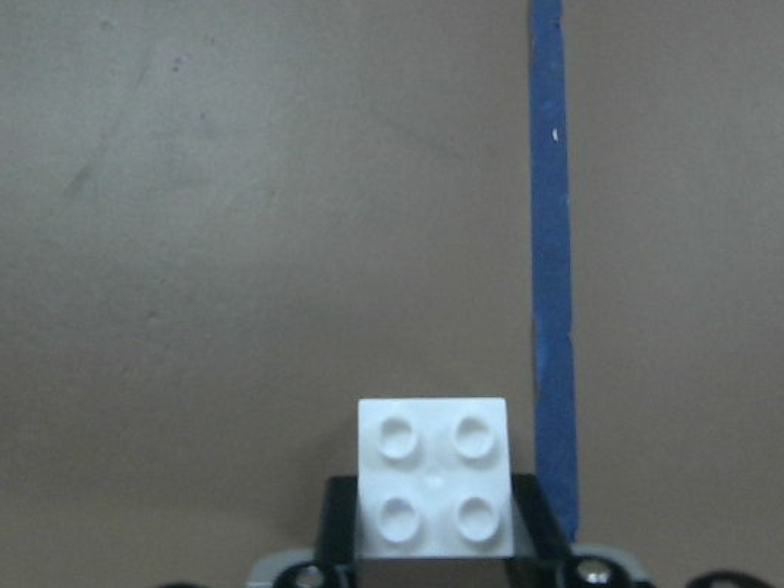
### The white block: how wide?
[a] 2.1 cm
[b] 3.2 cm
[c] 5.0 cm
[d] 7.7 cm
b

